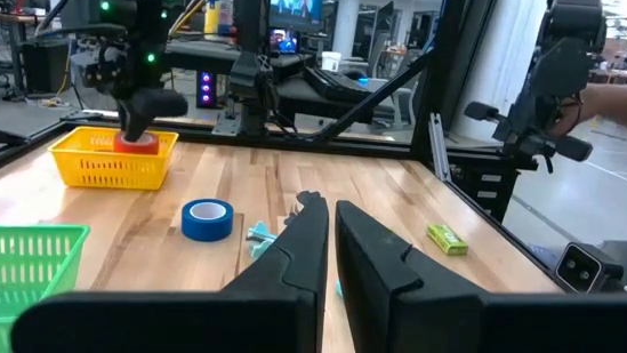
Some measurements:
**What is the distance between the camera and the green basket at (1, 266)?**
34.2 cm.

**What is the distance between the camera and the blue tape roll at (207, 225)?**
48.0 cm.

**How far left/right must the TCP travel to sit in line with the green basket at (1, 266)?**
28.9 cm left.

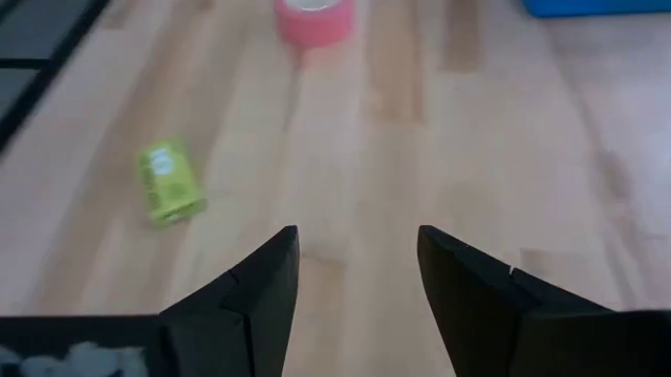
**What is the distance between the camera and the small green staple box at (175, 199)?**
18.3 cm.

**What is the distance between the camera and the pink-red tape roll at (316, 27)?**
24.9 cm.

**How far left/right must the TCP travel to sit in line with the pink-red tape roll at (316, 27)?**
2.4 cm left.

